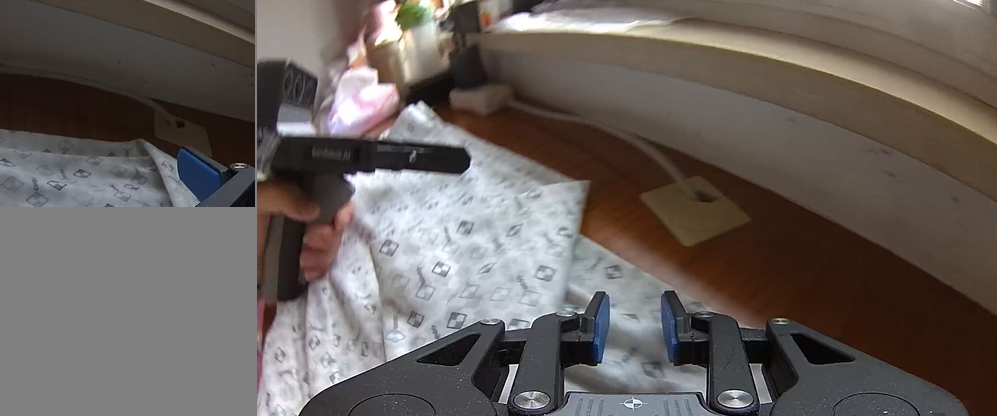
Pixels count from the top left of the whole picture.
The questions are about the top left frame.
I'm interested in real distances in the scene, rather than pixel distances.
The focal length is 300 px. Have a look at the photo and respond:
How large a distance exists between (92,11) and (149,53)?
0.318ft

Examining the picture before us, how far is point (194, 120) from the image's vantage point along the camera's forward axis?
0.345m

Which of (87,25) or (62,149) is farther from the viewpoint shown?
(87,25)

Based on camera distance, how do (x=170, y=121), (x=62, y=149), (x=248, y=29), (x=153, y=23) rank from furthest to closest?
(x=248, y=29) > (x=170, y=121) > (x=153, y=23) > (x=62, y=149)

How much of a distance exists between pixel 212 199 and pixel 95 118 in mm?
196

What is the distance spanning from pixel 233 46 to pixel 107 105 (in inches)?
5.47

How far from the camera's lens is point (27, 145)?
0.199 metres

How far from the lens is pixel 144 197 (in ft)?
0.603

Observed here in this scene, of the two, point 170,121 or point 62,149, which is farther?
point 170,121

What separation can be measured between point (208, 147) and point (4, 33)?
23.1 cm

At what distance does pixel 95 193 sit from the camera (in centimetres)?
17.1

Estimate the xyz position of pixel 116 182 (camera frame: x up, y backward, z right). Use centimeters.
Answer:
(-5.0, -18.8, -0.6)

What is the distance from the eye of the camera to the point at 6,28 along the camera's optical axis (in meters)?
0.258

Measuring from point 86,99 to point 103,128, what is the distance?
1.62 inches

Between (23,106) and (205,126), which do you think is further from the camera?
(205,126)

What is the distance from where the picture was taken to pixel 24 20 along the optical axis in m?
0.258

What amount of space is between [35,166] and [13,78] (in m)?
0.120

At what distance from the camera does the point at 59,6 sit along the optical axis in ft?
0.742

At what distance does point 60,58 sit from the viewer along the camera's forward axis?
0.290 metres

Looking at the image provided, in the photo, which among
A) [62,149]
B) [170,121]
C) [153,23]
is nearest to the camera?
[62,149]

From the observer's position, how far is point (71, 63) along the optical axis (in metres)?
0.297

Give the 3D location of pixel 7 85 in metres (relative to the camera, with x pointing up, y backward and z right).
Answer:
(0.016, -0.253, -0.106)

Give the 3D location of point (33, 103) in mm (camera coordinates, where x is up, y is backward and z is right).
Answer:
(-1, -248, -79)
